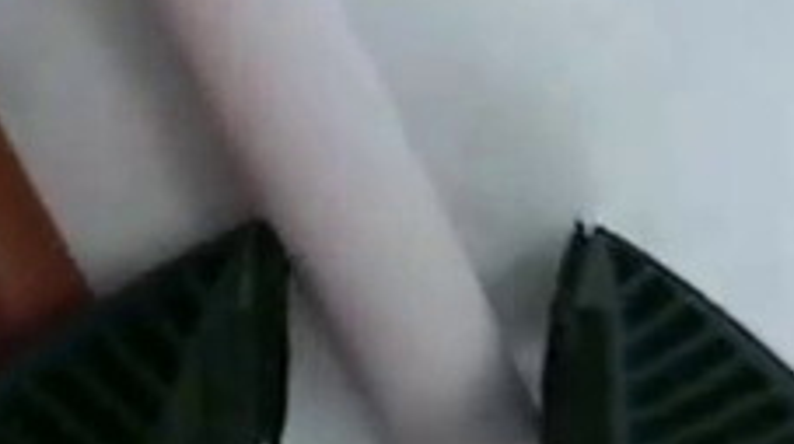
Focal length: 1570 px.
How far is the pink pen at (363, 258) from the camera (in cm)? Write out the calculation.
Actual size ≈ 1.4 cm
Opposite edges: (305, 288), (449, 216)
Size in pixels = √((449 - 305)² + (288 - 216)²) = 161 px
Distance = focal length × actual size / size in pixels = 1570 × 1.4 / 161 = 13.7 cm
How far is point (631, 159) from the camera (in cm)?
13.7
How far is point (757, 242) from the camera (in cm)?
13.8
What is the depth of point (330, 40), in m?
0.131
